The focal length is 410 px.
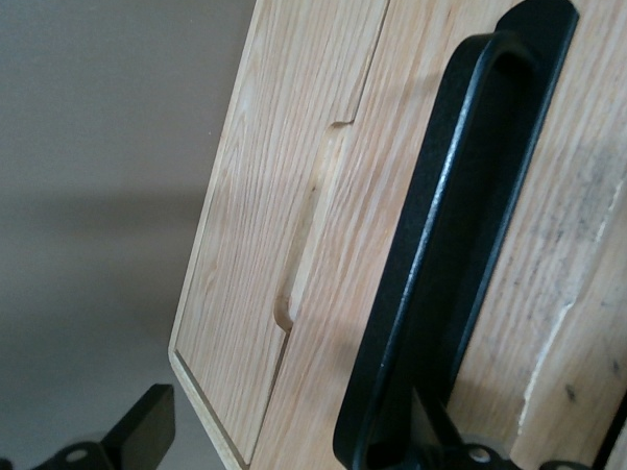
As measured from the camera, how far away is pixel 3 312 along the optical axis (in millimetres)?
290

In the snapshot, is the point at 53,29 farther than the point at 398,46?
Yes

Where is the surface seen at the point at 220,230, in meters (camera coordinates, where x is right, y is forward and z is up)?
(-0.071, 0.310, 0.003)

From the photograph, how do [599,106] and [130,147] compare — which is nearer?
[599,106]

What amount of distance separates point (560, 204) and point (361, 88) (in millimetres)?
115

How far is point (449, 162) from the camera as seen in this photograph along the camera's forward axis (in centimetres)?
11.3

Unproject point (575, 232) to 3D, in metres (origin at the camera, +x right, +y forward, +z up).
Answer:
(0.075, 0.114, 0.001)

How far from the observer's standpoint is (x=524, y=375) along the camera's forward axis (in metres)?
0.12

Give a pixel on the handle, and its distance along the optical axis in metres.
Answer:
(442,258), 0.123 metres

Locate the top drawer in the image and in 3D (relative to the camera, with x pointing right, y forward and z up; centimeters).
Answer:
(485, 278), at (5.6, 13.1, -1.4)

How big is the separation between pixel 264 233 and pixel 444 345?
0.15 metres

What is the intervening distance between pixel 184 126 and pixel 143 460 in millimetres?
260

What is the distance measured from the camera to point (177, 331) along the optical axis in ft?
1.15

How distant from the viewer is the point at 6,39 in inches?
9.87

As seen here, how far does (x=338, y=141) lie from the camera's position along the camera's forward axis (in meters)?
0.21

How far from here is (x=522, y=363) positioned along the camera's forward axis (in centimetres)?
12.1

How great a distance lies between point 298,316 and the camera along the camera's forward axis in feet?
0.71

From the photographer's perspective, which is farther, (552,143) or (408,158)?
(408,158)

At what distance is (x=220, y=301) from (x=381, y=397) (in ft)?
0.63
